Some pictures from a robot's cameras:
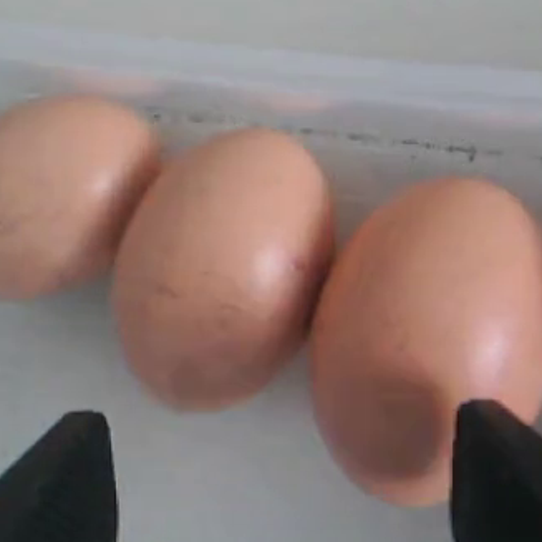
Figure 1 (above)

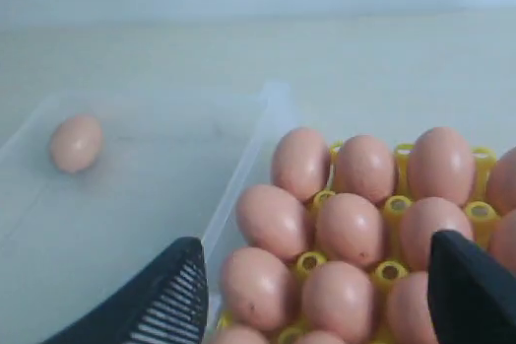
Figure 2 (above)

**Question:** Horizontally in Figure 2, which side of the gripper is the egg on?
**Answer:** Right

